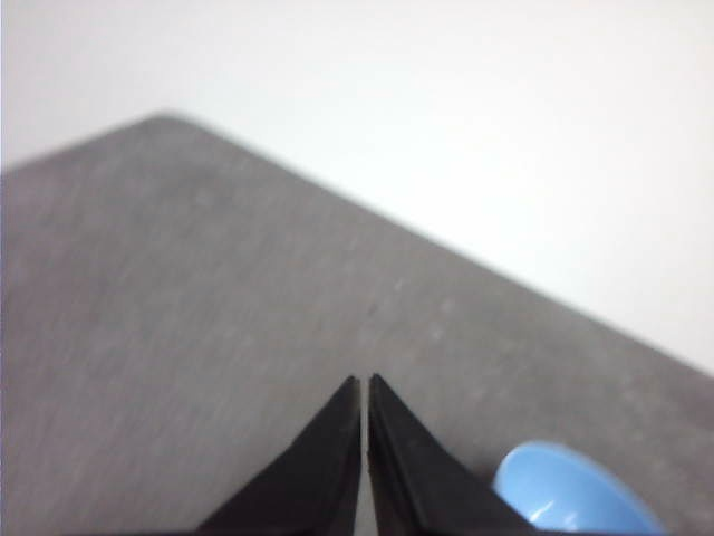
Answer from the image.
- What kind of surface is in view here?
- A flat, plain grey surface
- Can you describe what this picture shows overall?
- A mostly empty grey surface stretches across the view, with a plain white area behind it. A rounded, blue dish-like object is partly visible at the lower right. The dark, pointed tips of a gripper reach in from the bottom edge.
- For this image, determine the depth of the desk near (200, 313).
- 38.5 cm.
- What's the range from the camera to the point at (205, 360)?
- 34.7 cm.
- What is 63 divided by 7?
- 9
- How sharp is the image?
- Blurry, with soft edges
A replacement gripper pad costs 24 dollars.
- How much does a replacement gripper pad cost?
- 24 dollars
- Which one is more in the foreground, the blue bowl near (569, 494) or the point at (447, 210)?
- The blue bowl near (569, 494).
